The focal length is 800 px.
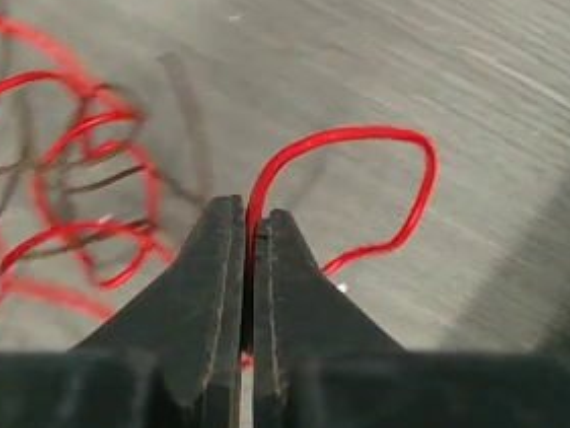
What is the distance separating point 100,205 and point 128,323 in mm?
174

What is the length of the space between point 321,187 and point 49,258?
92mm

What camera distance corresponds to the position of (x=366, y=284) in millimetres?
268

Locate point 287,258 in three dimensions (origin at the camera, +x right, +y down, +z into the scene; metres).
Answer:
(0.000, 0.006, 0.116)

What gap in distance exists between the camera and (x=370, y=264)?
267mm

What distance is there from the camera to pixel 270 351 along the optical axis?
84 mm

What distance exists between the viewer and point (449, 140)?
0.860 ft

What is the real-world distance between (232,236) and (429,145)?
14.9 centimetres

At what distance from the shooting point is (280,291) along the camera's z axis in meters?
0.103

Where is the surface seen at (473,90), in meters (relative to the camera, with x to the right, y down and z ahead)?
(0.062, -0.041, 0.260)

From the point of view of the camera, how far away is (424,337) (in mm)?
272

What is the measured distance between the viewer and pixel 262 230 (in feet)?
0.425

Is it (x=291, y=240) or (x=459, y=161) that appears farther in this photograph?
(x=459, y=161)

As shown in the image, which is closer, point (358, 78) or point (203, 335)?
point (203, 335)

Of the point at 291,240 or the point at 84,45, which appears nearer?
the point at 291,240

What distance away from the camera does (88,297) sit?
0.863 ft

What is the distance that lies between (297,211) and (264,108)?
0.117ft

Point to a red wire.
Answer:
(431, 175)
